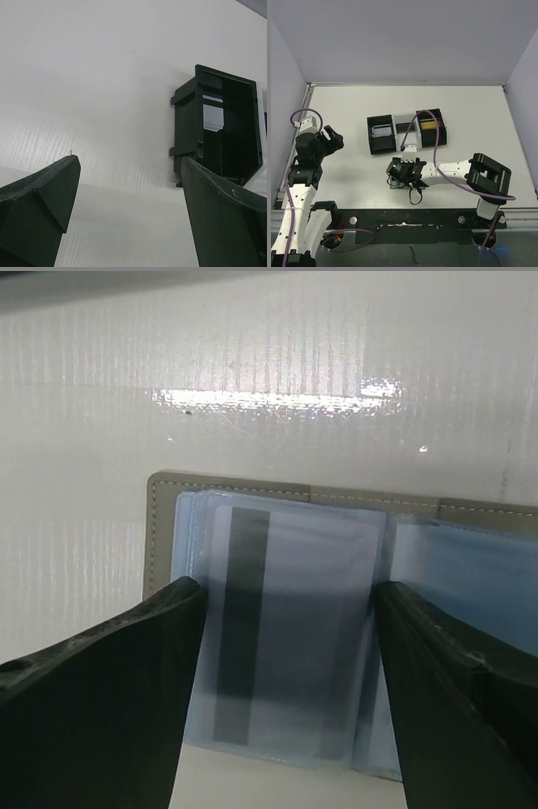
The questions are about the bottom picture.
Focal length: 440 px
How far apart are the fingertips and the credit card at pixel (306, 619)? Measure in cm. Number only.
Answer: 1.1
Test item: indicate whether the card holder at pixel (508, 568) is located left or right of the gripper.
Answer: right
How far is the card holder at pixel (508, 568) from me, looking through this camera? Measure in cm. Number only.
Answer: 13.6
